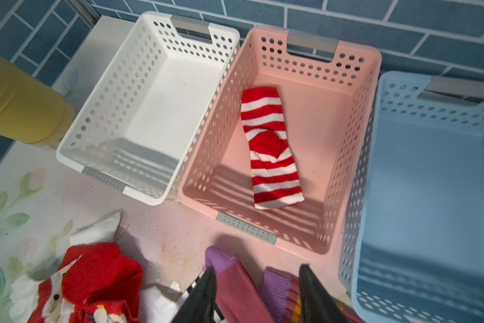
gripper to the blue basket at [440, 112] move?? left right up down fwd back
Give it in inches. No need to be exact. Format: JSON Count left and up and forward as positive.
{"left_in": -11, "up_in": 1, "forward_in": 9}
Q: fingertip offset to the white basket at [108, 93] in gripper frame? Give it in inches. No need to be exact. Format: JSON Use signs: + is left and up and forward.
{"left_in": 10, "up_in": 2, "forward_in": 11}
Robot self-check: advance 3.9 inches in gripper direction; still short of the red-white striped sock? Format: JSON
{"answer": true}
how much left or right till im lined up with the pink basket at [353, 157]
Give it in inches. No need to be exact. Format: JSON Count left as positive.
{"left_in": -5}
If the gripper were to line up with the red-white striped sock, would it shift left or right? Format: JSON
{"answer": "right"}
